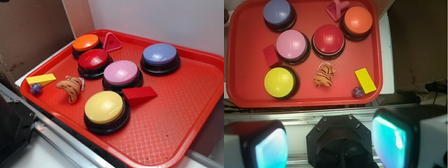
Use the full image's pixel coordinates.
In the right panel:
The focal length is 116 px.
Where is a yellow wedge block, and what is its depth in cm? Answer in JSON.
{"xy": [365, 80], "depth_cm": 29.0}
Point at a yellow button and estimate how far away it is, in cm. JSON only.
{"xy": [279, 82], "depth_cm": 25.7}
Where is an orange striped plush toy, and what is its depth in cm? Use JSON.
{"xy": [324, 77], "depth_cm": 25.7}
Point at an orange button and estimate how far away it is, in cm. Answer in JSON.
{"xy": [358, 20], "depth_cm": 26.9}
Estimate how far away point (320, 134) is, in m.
0.255
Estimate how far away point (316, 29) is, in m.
0.303
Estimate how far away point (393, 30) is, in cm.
31.2
